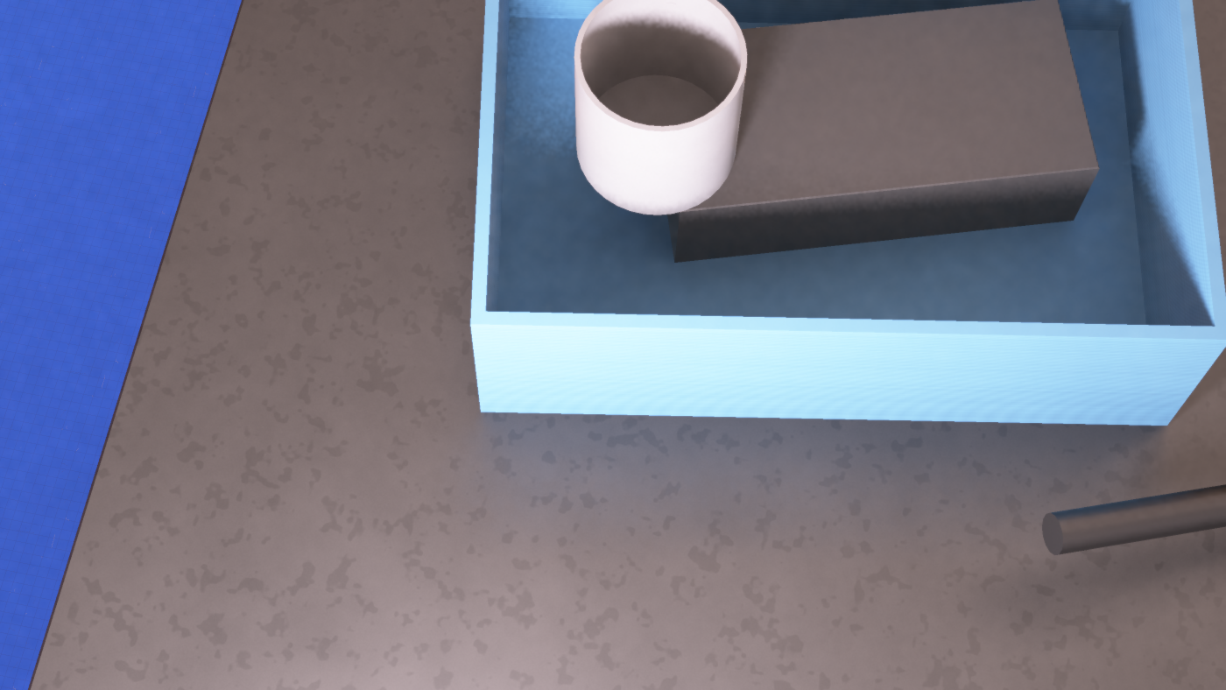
Where along the depth axis is the box @ (899,132), counting from the camera?
A. 113 cm
B. 63 cm
A
distance from camera to the spot at pixel (880,337)?
A. 49 cm
B. 103 cm
B
What's the depth to the spot at pixel (842,321)?
A. 204 cm
B. 289 cm
C. 145 cm
D. 103 cm
D
Range to the spot at pixel (1157,551)?
A. 222 cm
B. 111 cm
B
